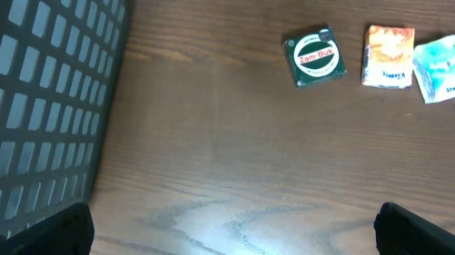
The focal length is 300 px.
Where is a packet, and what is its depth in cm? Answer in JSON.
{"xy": [387, 70], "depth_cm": 36.2}
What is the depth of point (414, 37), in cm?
39.2
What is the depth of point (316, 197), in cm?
37.5
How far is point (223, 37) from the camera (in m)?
0.409
